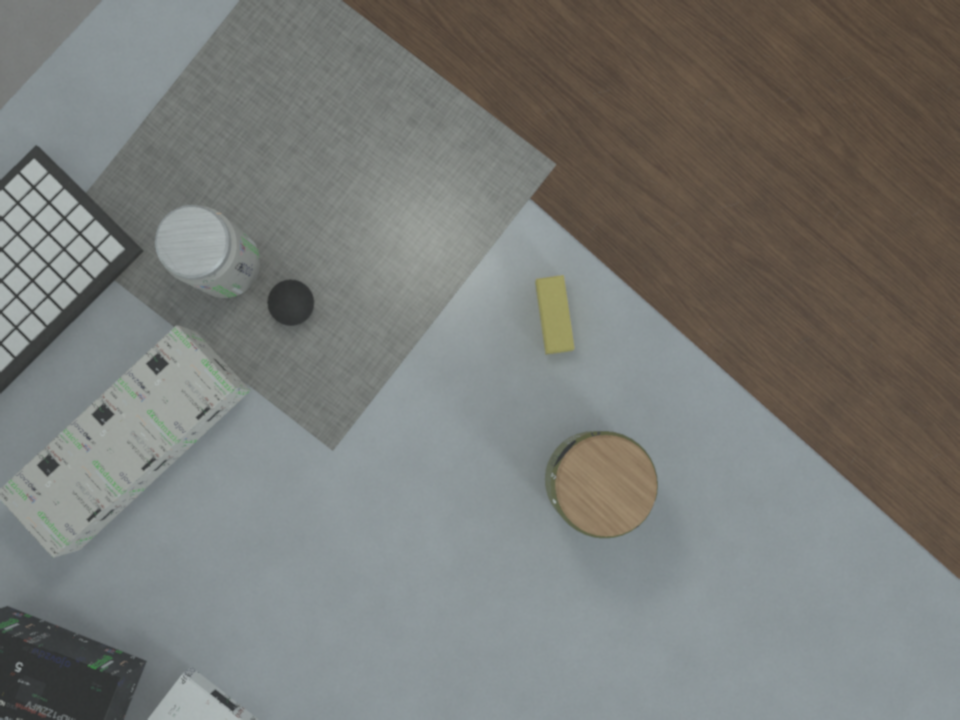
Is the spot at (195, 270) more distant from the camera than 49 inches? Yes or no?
no
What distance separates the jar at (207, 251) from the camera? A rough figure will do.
around 38 inches
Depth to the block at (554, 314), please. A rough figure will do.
around 42 inches
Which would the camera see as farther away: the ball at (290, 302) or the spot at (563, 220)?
the spot at (563, 220)
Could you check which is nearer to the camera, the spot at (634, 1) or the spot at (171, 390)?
the spot at (171, 390)
